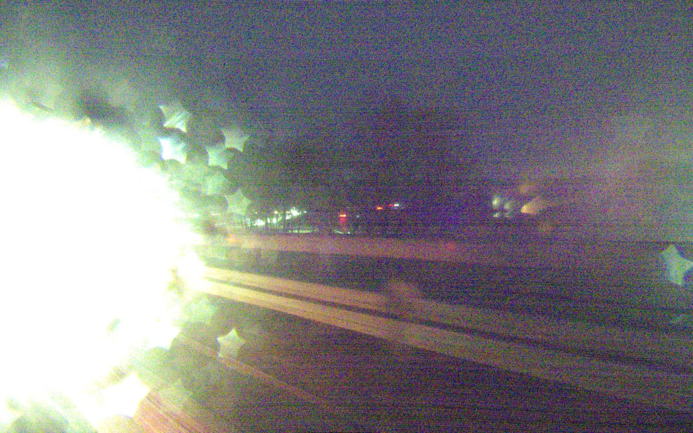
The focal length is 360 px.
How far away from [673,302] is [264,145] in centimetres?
5625

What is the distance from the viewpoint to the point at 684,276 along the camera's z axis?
1.96 meters

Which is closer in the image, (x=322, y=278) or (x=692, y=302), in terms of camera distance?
(x=692, y=302)

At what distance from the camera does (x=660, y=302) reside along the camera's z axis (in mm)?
2058

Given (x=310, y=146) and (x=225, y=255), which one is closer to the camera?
(x=225, y=255)

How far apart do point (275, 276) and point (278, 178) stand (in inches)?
744

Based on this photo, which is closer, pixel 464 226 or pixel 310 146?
pixel 464 226

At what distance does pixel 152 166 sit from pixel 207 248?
2855 cm

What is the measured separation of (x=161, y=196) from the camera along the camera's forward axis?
98.4ft

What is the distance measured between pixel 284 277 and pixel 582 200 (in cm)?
3415

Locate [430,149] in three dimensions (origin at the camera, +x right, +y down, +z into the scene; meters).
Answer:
(7.07, -5.03, 28.44)

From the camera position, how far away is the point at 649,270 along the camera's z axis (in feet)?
6.74

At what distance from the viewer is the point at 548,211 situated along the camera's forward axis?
117 ft

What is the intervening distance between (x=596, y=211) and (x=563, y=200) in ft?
35.4

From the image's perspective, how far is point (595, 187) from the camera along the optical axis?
40180 mm

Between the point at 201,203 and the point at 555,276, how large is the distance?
105 ft

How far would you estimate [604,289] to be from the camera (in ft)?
7.28

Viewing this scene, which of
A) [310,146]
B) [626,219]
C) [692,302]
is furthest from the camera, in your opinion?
[626,219]

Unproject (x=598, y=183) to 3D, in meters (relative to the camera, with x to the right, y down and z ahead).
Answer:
(29.26, -3.49, 40.88)

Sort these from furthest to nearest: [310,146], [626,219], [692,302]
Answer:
[626,219]
[310,146]
[692,302]

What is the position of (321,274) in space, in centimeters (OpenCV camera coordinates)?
(-162, 467, 2946)

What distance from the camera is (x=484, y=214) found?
25.1 m

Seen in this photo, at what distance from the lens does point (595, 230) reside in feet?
138
